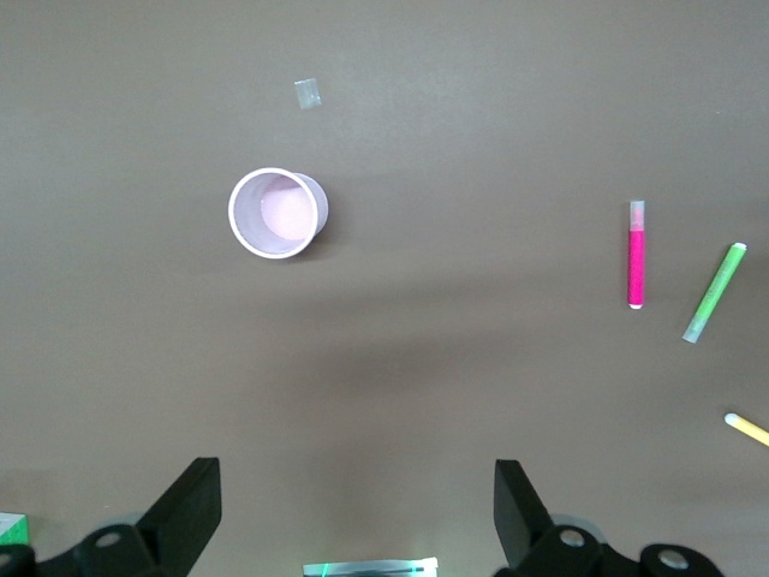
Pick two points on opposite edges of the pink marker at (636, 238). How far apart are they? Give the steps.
Physical span ~ 13.0 cm
Edge pixels: (635, 308), (637, 201)
Apparent span = sqrt((637 - 635)**2 + (308 - 201)**2) = 107 px
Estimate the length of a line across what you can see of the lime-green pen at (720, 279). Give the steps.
Physical span ~ 13.1 cm
Edge pixels: (687, 341), (741, 243)
Apparent span = sqrt((741 - 687)**2 + (341 - 243)**2) = 112 px
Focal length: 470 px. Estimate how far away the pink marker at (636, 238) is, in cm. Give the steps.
Distance = focal length * physical span / apparent span = 470 * 13.0 / 107 = 57.1 cm
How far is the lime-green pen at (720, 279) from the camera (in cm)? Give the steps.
Distance = focal length * physical span / apparent span = 470 * 13.1 / 112 = 55.0 cm
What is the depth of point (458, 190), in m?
0.550
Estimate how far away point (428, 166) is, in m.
0.544
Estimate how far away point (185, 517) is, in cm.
12.5
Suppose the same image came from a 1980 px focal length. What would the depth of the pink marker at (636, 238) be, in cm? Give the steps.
Distance = focal length * physical span / apparent span = 1980 * 13.0 / 107 = 240.6 cm
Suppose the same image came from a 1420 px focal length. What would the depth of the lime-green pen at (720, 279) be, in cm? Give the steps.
Distance = focal length * physical span / apparent span = 1420 * 13.1 / 112 = 166.1 cm
